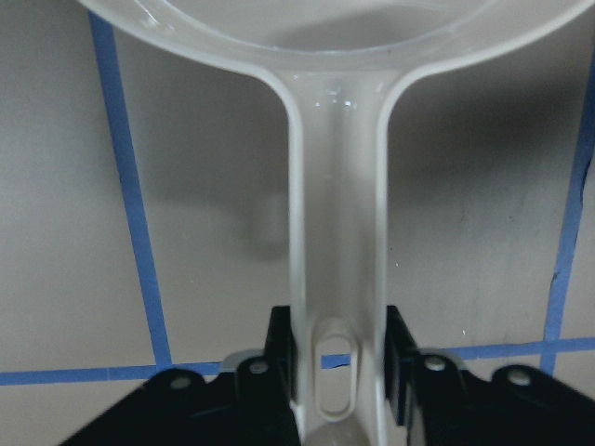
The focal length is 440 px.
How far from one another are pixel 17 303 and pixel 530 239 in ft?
0.952

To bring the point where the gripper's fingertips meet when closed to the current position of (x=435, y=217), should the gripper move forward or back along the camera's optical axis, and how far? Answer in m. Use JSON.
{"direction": "forward", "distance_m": 0.077}

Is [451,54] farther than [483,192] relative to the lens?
No

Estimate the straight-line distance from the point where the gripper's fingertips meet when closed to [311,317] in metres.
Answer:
0.010

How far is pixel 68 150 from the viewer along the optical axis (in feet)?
0.709

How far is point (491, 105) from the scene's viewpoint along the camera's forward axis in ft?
0.713

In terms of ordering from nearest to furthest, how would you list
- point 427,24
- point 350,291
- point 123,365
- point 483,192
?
point 350,291
point 427,24
point 483,192
point 123,365

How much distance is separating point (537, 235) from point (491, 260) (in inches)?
1.12

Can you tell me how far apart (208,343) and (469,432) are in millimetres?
202

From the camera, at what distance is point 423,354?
0.115 metres

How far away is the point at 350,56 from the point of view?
189 mm

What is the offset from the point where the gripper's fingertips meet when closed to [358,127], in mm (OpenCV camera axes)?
(8, -74, 2)

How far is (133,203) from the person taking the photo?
22.7cm

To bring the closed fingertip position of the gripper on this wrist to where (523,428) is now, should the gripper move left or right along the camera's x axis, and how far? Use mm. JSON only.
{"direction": "right", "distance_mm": 37}

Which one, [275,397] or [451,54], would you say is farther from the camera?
[451,54]

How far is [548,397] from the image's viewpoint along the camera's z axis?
0.095m

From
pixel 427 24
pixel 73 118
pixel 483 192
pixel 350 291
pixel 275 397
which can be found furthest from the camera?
pixel 483 192

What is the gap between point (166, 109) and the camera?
211mm

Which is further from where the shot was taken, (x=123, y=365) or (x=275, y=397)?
(x=123, y=365)

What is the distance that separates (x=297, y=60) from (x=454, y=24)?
0.069 m

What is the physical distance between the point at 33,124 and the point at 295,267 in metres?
0.153

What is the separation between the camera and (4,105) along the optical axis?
8.17 inches

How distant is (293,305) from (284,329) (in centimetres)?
1.8

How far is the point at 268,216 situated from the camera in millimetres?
232

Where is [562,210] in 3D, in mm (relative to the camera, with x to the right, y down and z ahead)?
(141, -6, 238)

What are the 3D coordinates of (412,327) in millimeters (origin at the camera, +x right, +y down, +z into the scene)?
(64, 63, 259)

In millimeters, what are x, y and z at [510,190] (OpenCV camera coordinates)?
(110, -17, 233)
